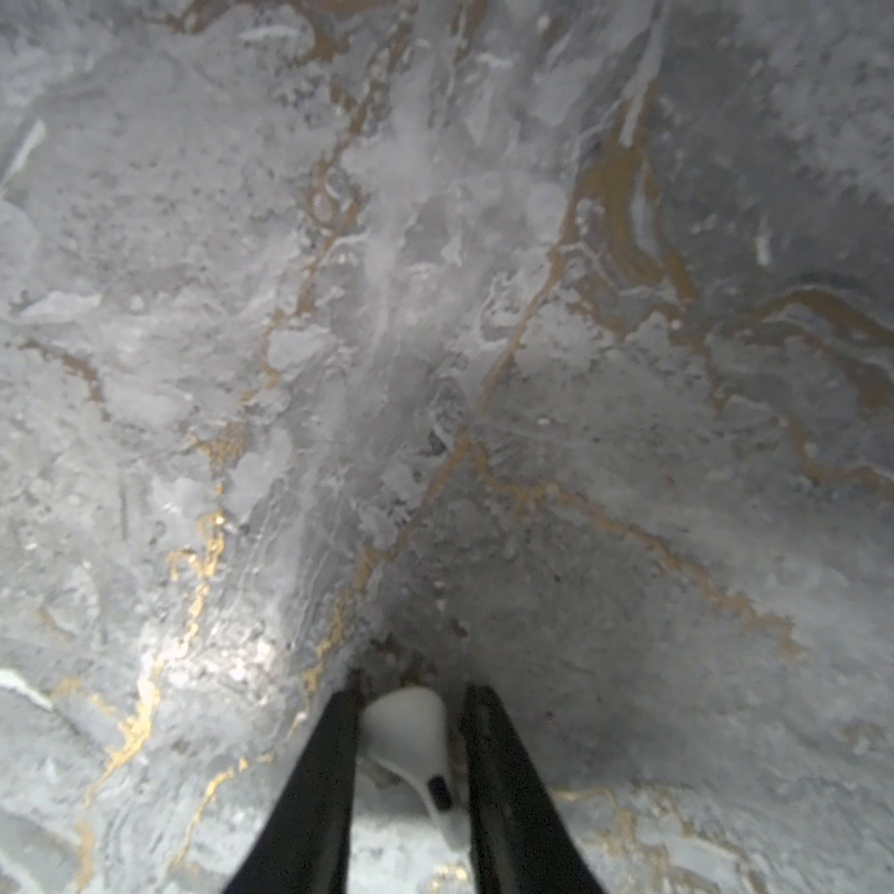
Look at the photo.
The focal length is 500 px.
### Please report the distance between the fingertips and the white stemmed earbud @ (402,731). Answer in centimeters. Return JSON.
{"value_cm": 0.3}

